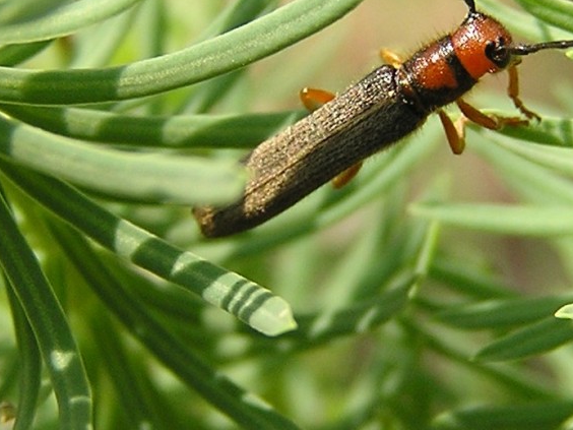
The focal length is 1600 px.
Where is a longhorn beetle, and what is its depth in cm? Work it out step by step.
Position in the image: (396, 91)
Edges: (205, 234), (494, 18)
Span in the image = √((494 - 205)² + (234 - 18)²) = 361 px
Real span ≈ 1.1 cm
Distance from the camera = focal length × real span / span in the image = 1600 × 1.1 / 361 = 4.9 cm
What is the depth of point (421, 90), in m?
0.051
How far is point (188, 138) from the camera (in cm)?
3.8
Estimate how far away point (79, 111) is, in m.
0.037
